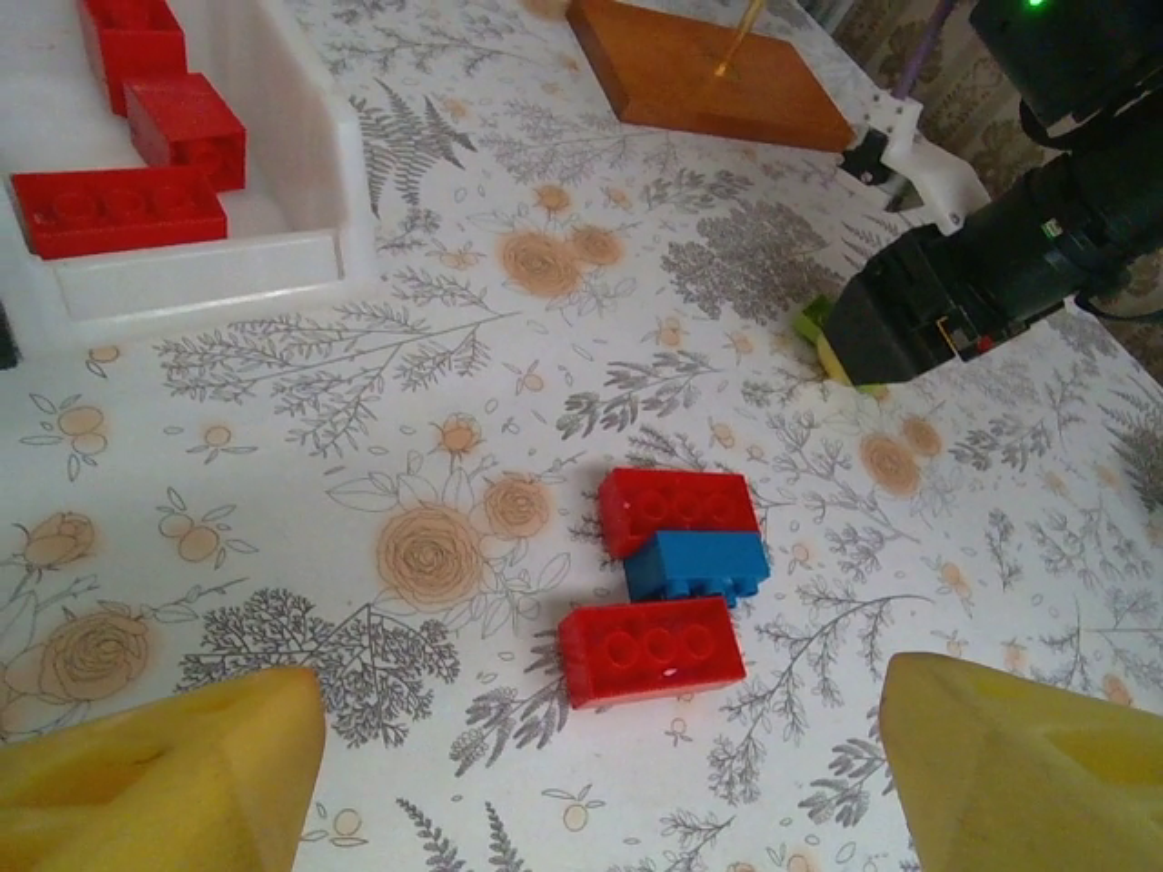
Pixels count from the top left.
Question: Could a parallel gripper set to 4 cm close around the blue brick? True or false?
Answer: True

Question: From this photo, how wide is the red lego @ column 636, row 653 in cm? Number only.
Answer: 3.2

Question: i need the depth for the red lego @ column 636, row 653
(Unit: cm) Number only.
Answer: 25.1

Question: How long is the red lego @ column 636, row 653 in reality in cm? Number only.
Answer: 6.6

